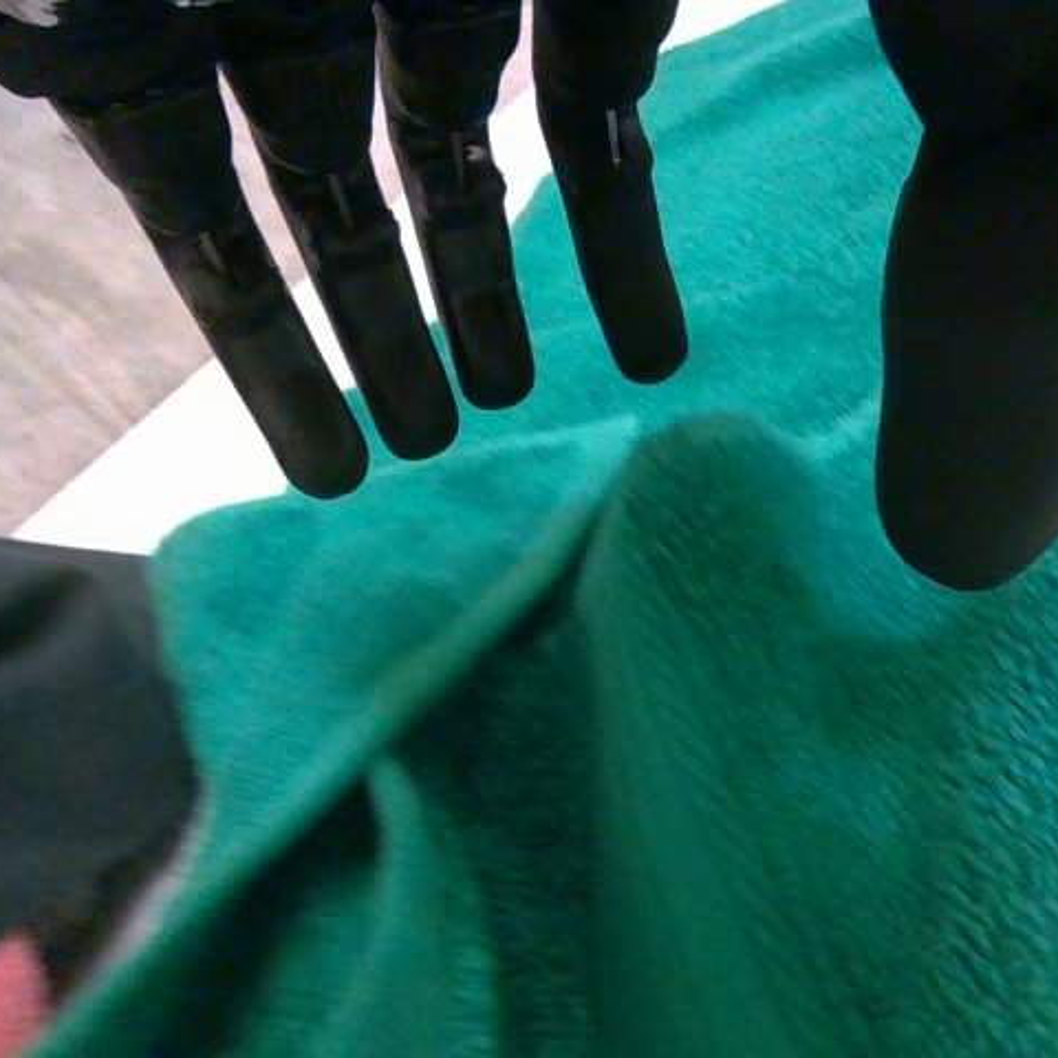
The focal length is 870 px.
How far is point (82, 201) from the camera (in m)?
0.540
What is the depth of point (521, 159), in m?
0.574
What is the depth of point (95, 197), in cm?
54.4
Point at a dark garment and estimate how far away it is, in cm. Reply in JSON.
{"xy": [36, 761], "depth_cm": 18.1}
